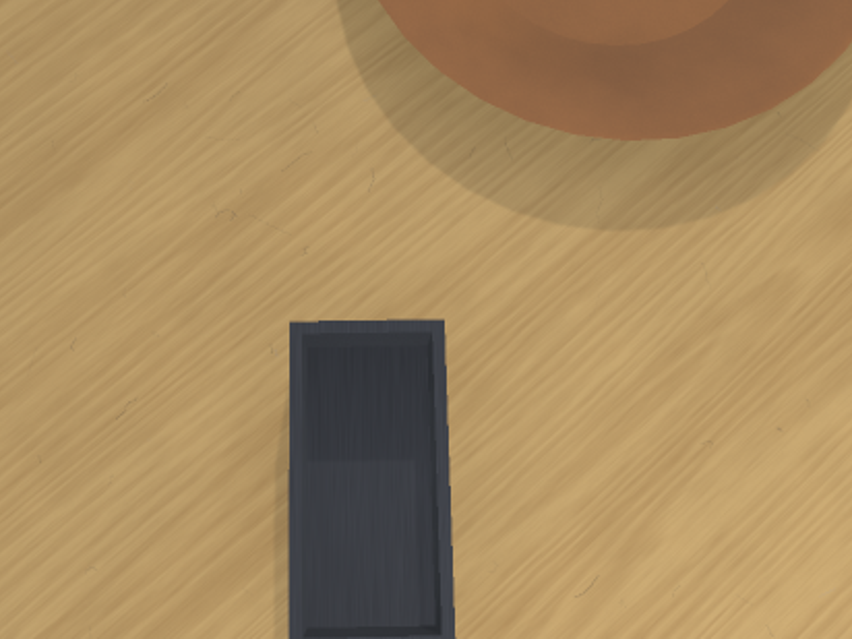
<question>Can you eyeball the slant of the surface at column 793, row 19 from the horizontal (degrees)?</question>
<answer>22</answer>
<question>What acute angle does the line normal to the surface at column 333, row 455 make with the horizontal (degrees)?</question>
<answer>90</answer>
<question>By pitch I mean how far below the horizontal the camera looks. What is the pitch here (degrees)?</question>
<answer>79</answer>
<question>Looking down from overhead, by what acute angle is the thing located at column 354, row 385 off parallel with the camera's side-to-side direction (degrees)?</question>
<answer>88</answer>
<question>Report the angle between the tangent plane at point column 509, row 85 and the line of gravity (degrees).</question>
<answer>67</answer>
